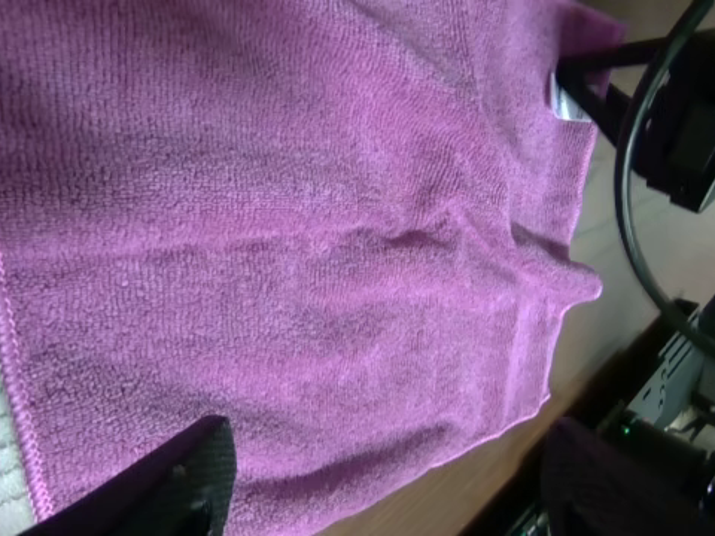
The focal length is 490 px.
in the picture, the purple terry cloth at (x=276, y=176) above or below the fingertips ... above
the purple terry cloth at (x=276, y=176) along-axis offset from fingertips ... 0.099 m
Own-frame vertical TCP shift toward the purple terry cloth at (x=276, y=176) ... up
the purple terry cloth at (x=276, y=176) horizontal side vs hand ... left
